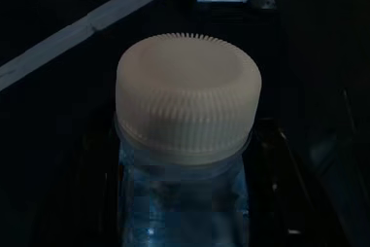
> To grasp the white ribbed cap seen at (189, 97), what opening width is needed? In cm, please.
About 2.6 centimetres.
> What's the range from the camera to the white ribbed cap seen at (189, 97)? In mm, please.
About 66 millimetres.
